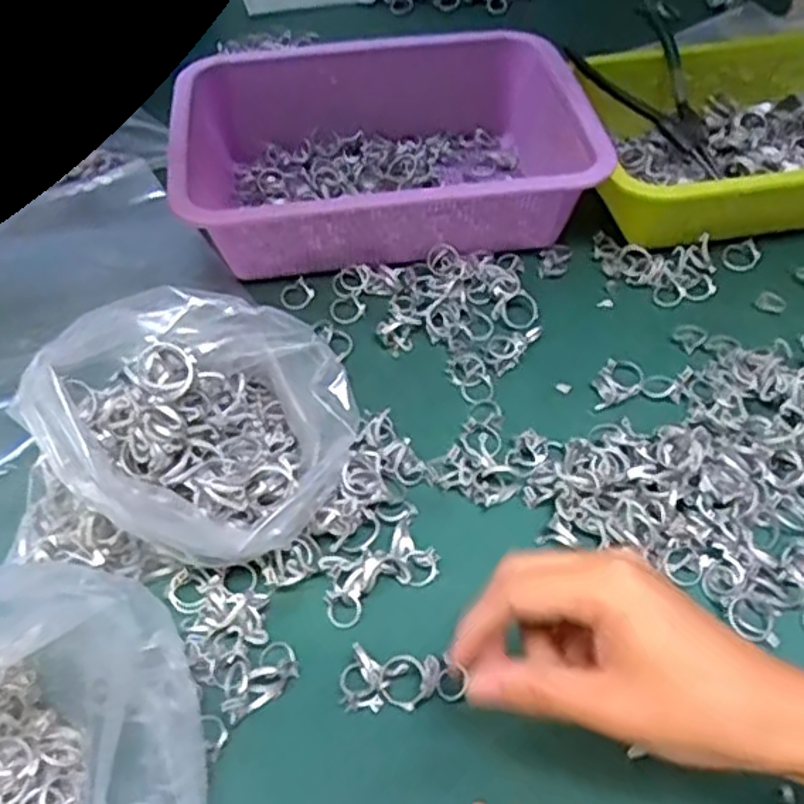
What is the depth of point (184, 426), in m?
0.372
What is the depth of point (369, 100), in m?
0.589
